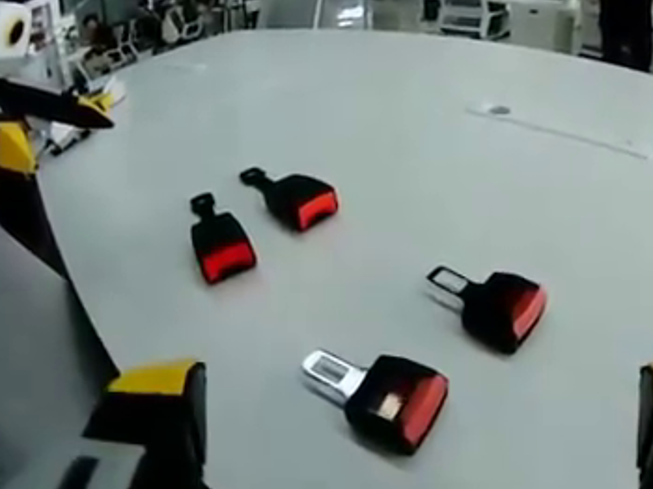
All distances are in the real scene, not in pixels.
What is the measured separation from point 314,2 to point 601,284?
164.4 cm

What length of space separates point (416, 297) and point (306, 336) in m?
0.089

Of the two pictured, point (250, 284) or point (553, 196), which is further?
point (553, 196)

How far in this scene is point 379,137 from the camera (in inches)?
20.66

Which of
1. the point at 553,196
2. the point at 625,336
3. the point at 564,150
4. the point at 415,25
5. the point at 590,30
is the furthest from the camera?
the point at 415,25

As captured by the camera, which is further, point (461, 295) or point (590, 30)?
point (590, 30)

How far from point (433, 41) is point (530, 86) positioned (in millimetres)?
488

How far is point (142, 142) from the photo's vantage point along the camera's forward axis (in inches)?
25.13

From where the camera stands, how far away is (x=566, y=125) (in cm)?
49.7

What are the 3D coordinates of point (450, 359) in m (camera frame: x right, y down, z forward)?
(0.080, 0.079, 0.248)

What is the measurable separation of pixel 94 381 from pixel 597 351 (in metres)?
0.388

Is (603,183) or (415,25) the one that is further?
(415,25)

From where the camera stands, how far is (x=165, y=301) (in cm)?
32.7

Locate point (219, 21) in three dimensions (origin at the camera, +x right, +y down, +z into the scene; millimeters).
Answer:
(-1755, -3213, 5062)

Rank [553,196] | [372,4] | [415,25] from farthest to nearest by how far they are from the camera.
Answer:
1. [372,4]
2. [415,25]
3. [553,196]

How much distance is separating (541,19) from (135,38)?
5.052 m

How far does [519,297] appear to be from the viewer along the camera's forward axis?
24.1 centimetres

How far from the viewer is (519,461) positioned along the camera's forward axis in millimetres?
181

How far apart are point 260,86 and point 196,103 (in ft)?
0.473

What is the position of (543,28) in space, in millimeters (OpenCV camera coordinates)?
(1668, -1701, 2416)

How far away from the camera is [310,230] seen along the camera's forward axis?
380 mm

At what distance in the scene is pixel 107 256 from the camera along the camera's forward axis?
1.278 feet

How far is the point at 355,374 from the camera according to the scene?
250 mm
